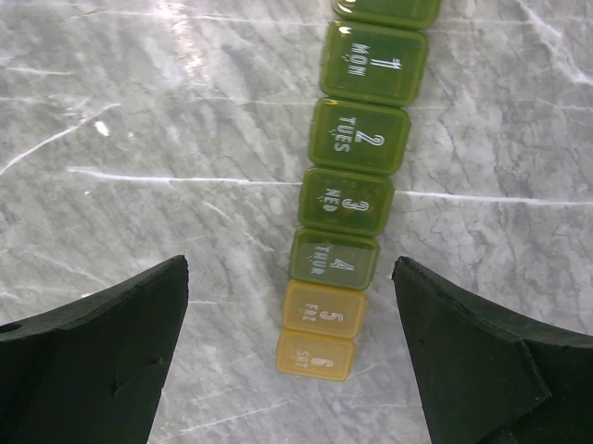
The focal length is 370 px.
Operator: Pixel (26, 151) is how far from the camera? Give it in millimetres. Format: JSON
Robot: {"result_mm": 194}
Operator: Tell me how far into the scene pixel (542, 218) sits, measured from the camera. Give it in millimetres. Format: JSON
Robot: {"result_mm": 184}
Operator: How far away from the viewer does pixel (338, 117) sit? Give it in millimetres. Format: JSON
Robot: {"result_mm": 152}
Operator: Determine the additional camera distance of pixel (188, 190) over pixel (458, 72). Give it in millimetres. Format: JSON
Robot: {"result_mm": 29}
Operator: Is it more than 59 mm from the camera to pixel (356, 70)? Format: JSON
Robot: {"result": true}
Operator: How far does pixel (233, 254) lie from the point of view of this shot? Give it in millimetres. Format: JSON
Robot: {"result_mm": 205}
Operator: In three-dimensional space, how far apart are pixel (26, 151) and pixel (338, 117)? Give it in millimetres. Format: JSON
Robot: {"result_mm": 169}
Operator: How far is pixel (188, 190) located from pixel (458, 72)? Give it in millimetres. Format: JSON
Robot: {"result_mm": 144}
